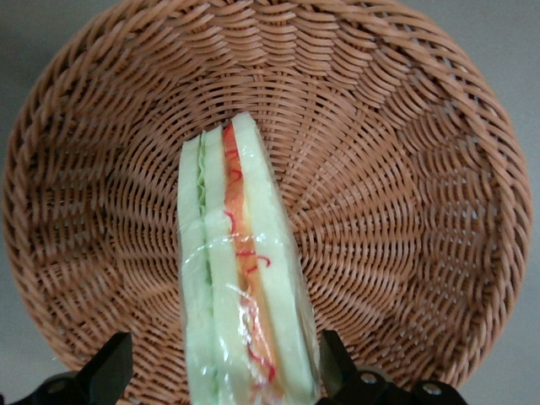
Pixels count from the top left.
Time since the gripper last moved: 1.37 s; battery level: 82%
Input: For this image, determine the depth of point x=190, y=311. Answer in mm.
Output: Roughly 143 mm.
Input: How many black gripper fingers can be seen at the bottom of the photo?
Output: There are two black gripper fingers.
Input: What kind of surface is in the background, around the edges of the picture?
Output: A plain grey surface.
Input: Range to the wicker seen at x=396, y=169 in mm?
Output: Roughly 204 mm.
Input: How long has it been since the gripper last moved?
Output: It has been 1.37 s since the gripper last moved.
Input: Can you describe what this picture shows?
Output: A wrapped sandwich with green, white and orange-red layers is seen over a round brown wicker basket, with dark gripper parts at the bottom edge.
